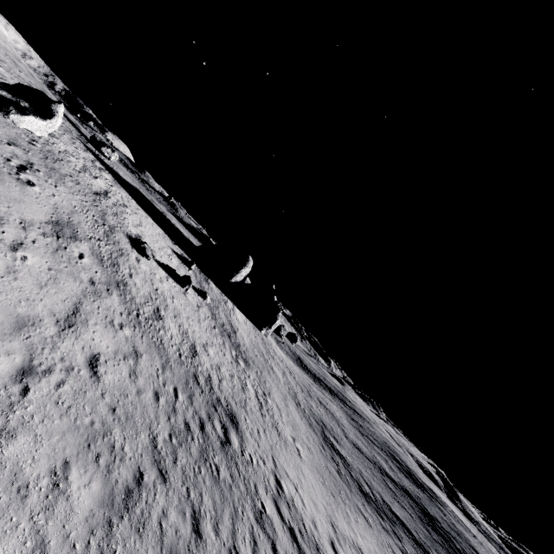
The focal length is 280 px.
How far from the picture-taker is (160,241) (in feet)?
98.9

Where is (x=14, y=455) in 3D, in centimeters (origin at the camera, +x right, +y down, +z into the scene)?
(-590, 402, 622)

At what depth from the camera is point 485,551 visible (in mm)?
45156

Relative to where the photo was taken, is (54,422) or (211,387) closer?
(54,422)

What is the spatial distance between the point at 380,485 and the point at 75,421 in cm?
3960

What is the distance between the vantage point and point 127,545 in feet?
22.8

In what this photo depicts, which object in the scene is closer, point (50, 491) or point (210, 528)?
point (50, 491)

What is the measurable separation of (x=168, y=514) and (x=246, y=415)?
11.3 meters

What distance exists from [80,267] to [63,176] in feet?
30.7

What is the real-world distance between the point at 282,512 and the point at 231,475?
3962 millimetres

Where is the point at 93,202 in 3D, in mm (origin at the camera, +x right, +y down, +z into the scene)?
(-13458, -5415, 20266)

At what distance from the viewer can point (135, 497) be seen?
8.05m

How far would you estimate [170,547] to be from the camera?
7832 mm

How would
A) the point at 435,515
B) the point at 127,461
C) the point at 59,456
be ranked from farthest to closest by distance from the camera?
the point at 435,515 > the point at 127,461 > the point at 59,456

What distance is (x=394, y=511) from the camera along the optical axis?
30828 millimetres

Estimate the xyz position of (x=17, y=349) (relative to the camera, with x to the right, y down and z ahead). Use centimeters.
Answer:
(-752, 210, 803)

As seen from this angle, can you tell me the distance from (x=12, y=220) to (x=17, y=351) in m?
6.69

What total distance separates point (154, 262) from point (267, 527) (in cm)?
2005

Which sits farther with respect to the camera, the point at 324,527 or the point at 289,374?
the point at 289,374

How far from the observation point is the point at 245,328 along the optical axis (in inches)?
1602

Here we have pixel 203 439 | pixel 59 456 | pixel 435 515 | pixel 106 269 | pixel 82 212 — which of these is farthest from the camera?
pixel 435 515

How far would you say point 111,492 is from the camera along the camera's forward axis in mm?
7543

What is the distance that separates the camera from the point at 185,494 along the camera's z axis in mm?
9695
